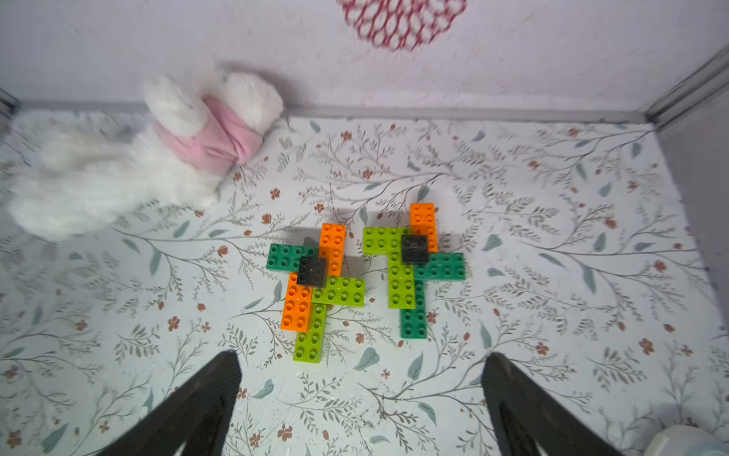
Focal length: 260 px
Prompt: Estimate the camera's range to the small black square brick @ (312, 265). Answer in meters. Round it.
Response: roughly 0.32 m

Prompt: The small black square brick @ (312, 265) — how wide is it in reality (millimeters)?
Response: roughly 35 mm

